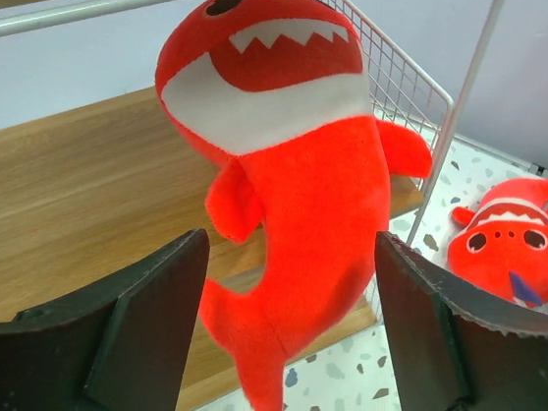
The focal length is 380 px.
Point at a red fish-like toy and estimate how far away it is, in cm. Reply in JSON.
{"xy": [262, 77], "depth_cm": 17.3}
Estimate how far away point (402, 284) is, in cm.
10.9
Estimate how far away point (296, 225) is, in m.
0.17
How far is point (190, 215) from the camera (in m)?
0.23
